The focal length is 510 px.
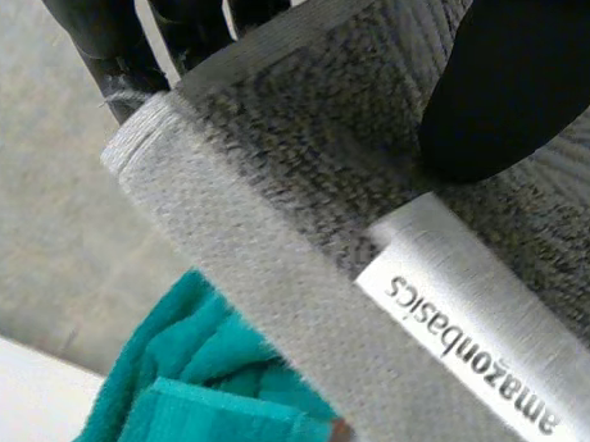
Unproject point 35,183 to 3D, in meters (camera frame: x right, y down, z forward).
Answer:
(-0.285, -0.041, 0.572)

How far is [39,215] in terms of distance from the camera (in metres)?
0.581

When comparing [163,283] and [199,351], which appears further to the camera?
[163,283]

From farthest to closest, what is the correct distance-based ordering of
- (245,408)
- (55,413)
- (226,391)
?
(55,413) > (226,391) > (245,408)

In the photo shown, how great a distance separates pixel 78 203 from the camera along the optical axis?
1.922 ft

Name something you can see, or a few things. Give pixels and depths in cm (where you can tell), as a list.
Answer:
- teal cloth (187, 428): 24.1 cm
- woven label (484, 351)

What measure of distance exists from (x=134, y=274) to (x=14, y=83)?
0.243 m

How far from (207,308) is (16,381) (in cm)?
36.5

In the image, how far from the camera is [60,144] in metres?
0.566

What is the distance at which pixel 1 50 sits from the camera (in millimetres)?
531

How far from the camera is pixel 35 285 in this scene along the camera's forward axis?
60.1cm

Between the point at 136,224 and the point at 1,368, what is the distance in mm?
203

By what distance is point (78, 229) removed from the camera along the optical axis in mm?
594

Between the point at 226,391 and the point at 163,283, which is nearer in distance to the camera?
the point at 226,391

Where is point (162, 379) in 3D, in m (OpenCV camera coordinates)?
(-0.068, 0.082, 0.265)

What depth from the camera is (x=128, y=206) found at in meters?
0.598

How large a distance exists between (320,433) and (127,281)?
0.455 m

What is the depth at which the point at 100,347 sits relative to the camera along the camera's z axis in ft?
2.085
